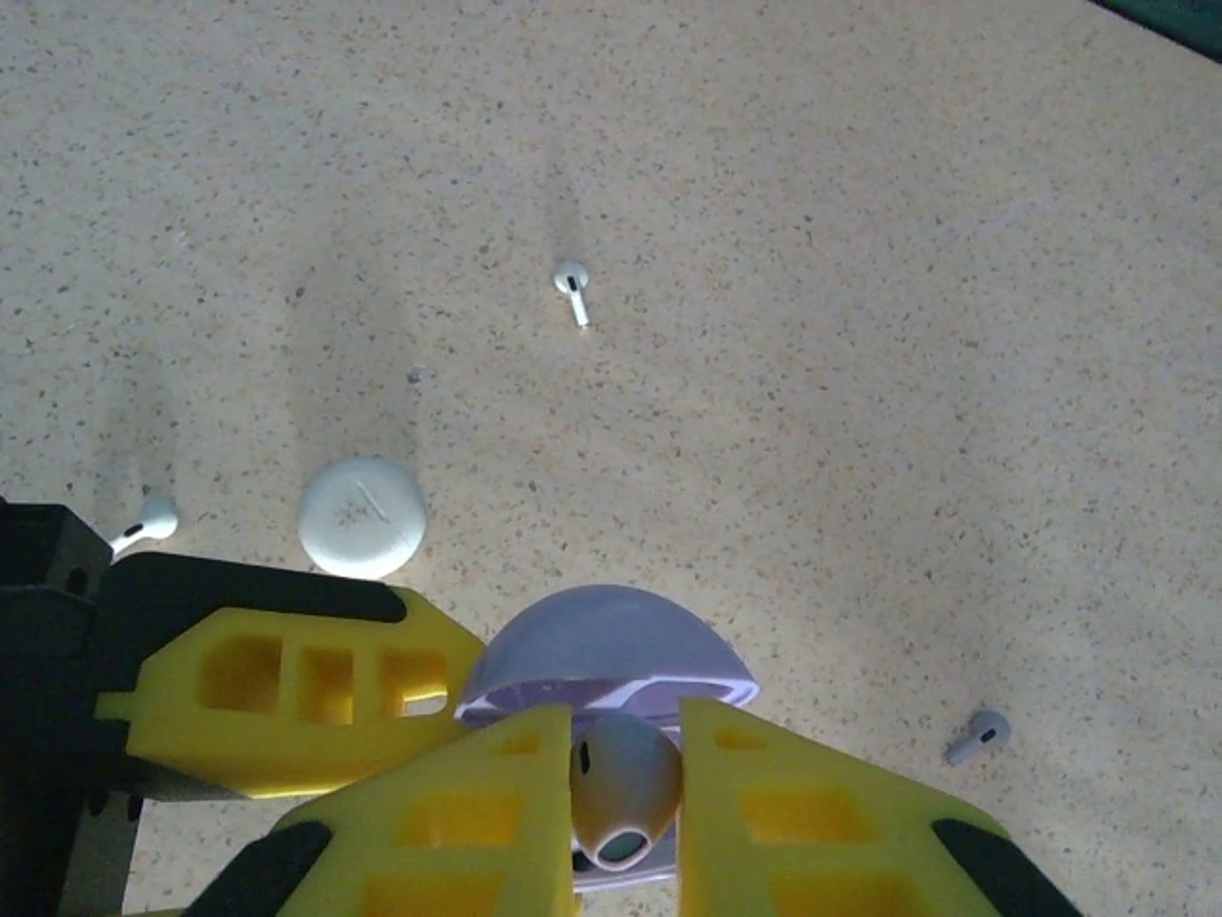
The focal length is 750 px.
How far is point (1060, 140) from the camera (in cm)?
44.5
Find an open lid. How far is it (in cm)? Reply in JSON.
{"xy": [608, 650], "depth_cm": 10.1}
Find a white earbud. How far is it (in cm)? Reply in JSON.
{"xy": [573, 291], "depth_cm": 34.5}
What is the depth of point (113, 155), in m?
0.335
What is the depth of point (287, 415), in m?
0.318
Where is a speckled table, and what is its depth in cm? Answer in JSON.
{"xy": [860, 287], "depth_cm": 38.9}
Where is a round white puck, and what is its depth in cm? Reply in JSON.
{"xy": [361, 516], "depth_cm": 29.1}
